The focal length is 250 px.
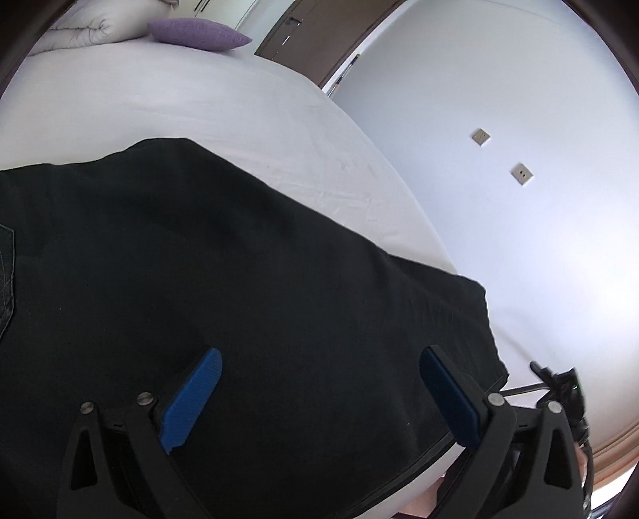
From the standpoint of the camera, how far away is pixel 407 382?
7.10 inches

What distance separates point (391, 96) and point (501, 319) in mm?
1689

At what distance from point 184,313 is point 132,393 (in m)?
0.06

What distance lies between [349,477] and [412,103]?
1.86m

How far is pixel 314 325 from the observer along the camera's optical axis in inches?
6.68

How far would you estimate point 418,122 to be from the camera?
1.25 meters

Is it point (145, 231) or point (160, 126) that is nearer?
point (145, 231)

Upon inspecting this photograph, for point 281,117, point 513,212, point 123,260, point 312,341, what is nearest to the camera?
point 123,260

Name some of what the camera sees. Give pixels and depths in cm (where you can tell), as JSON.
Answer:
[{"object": "rolled duvet", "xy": [83, 26]}, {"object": "hem", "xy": [485, 319]}, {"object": "purple pillow", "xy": [199, 34]}, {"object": "white bed", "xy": [167, 100], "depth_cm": 23.2}]

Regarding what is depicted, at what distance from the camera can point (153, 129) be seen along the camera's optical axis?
7.39 inches

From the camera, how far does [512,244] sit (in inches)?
33.07

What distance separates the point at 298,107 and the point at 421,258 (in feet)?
1.47

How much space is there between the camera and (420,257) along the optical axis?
0.33 metres

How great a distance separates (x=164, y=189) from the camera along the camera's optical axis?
0.14m

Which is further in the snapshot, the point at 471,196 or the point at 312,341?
the point at 471,196

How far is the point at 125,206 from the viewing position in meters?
0.12

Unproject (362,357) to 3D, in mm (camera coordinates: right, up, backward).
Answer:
(30, -61, -176)

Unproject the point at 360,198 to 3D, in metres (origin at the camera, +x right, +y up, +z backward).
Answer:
(0.053, 0.109, -0.329)
